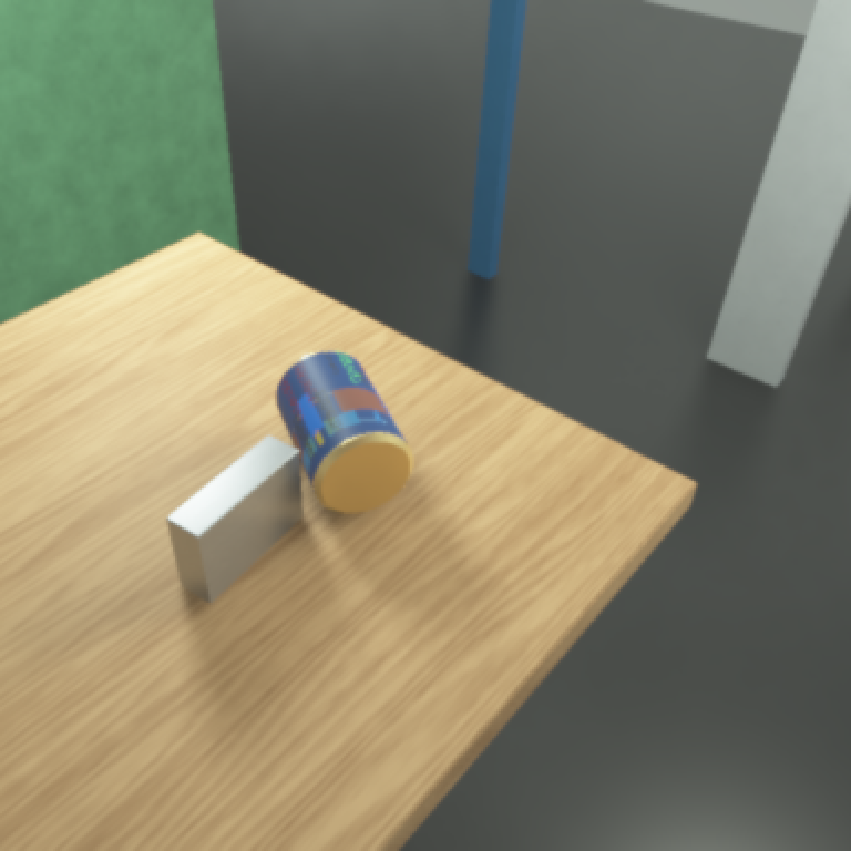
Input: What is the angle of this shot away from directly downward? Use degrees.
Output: 49 deg
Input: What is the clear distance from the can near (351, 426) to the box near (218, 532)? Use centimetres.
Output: 0.6 cm
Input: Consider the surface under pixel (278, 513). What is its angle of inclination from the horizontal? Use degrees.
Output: 90 deg
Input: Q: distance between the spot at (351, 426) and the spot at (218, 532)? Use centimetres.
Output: 11.6 cm
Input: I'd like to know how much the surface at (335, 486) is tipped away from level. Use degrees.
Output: 90 deg
